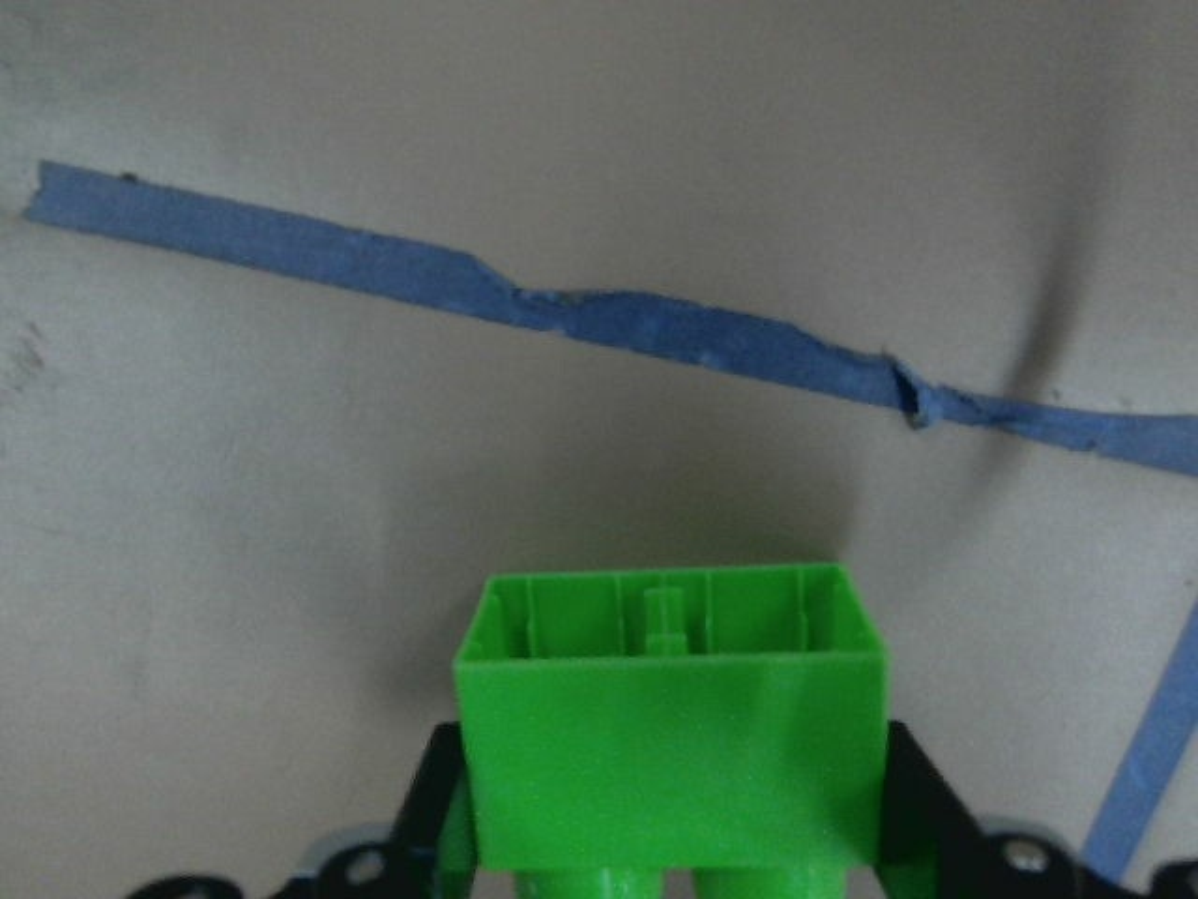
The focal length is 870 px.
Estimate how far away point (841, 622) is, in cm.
13.9
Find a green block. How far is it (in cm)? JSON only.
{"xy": [684, 716], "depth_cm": 12.5}
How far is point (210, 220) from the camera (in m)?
0.14
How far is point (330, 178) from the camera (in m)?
0.14
